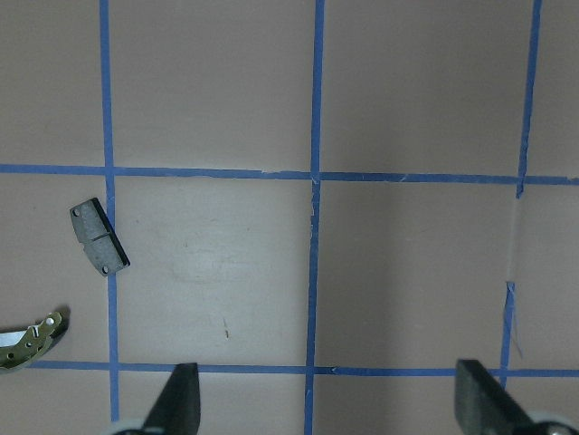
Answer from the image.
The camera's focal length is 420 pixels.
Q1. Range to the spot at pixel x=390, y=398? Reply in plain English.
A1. It's about 0.523 metres away.

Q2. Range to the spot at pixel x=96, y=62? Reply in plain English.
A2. It's about 0.472 metres away.

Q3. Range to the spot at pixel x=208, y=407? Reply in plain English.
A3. It's about 0.522 metres away.

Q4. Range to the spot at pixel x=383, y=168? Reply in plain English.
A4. It's about 0.489 metres away.

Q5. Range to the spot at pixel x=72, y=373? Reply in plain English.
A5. It's about 0.515 metres away.

